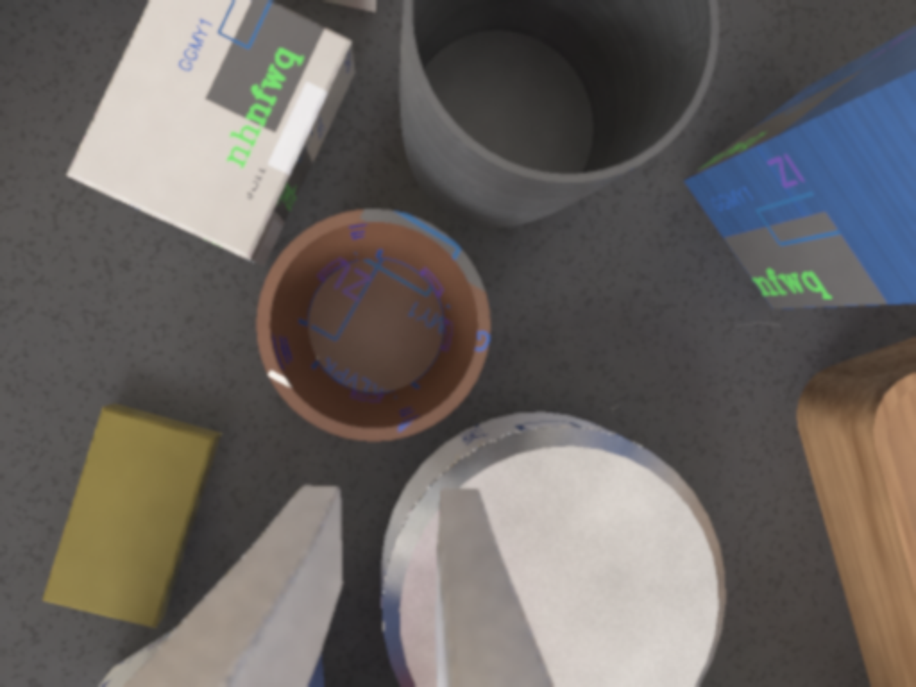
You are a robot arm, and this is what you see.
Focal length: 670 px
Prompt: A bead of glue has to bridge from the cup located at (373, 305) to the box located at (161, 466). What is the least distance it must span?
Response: About 1.2 in.

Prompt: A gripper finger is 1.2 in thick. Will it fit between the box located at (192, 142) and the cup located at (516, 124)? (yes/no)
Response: No.

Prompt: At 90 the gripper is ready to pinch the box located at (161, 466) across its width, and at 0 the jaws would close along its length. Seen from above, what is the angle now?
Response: About 74 degrees.

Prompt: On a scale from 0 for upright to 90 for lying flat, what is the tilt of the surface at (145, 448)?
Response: About 90 degrees.

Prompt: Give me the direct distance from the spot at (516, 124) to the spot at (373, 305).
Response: About 2.4 in.

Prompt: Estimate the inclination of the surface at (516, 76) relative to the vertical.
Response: About 90 degrees.

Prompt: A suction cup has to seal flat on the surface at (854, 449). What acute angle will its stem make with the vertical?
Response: About 90 degrees.

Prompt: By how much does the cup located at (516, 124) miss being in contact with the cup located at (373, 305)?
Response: About 0.4 in.

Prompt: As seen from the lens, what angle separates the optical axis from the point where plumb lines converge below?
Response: About 7 degrees.

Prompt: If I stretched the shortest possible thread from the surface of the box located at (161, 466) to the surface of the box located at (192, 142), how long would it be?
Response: About 1.8 in.

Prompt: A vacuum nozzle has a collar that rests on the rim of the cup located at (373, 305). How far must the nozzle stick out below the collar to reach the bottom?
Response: About 1.2 in.

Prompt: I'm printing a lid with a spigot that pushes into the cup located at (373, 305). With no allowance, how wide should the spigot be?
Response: About 1.8 in.

